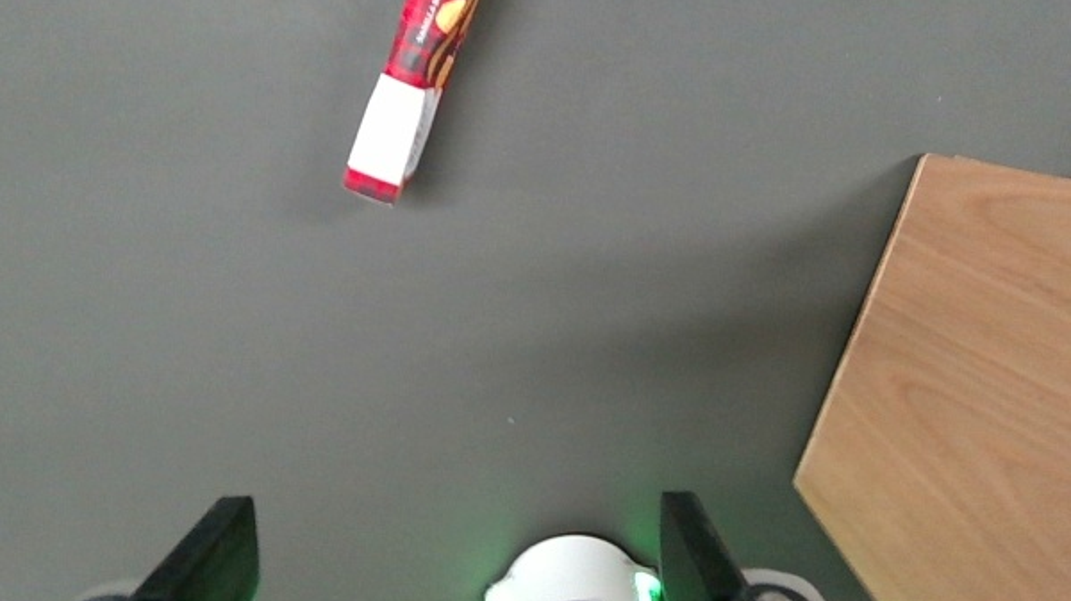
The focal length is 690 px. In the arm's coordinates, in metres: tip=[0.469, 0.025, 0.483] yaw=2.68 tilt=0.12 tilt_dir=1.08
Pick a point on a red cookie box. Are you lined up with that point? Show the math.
Red cookie box: pixel (425, 49)
Going straight down, the gripper lands at: (489, 185)
Error right in the image ≈ -0.042 m
Error up in the image ≈ 0.114 m
Image right, in the arm's axes = (cos(yaw), sin(yaw)) = (cos(2.68), sin(2.68)) = (-0.895, 0.445)
Image up, in the arm's axes = (-sin(yaw), cos(yaw)) = (-0.445, -0.895)
Move = error right × image right + error up × image up = -0.042 × (-0.895, 0.445) + 0.114 × (-0.445, -0.895) = (-0.013, -0.121) m
Target = tip + move = (0.469, 0.025) + (-0.013, -0.121) = (0.456, -0.096) m
Distance to move = √((-0.013)² + (-0.121)²) = 0.122 m
Lined up (within 0.02 m)? 0.122 ≥ 0.02, so no
